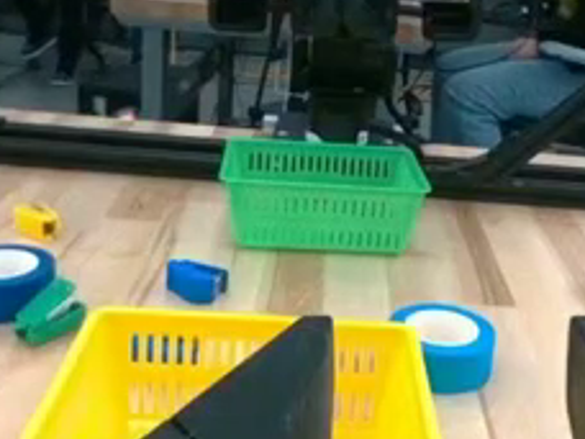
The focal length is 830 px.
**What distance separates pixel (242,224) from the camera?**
Around 62.5 cm

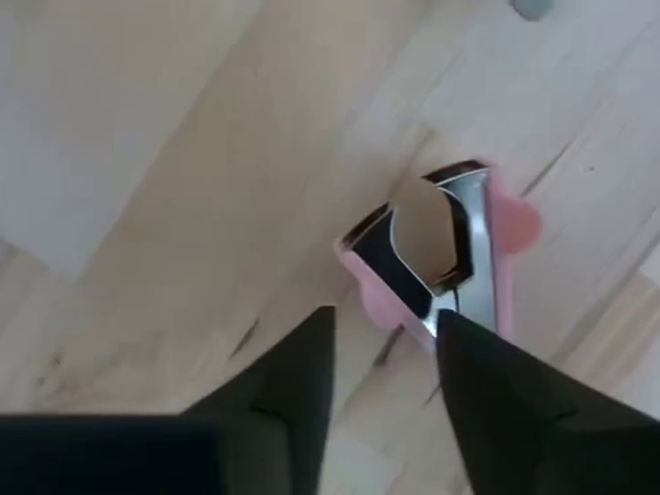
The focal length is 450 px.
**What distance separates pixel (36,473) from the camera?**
Around 3.7 cm

